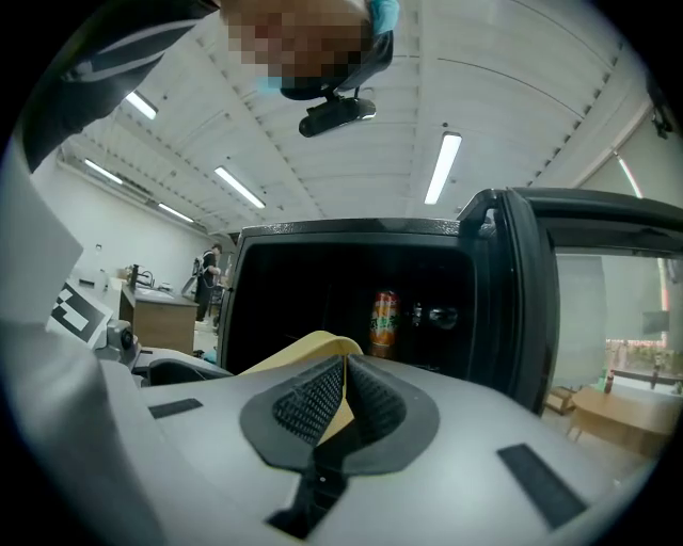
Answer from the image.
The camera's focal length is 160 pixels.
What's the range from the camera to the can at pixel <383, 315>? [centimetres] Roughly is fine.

Somewhere near 31 centimetres.

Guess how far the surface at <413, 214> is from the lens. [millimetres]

Estimated at 3664 millimetres.

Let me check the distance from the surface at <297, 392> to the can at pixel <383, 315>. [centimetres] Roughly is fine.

Straight line: 27 centimetres.

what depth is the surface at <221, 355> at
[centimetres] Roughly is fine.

21 centimetres or so.

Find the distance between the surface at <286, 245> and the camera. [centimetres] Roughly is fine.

About 22 centimetres.

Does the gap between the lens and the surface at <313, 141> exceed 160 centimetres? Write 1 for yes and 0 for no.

1

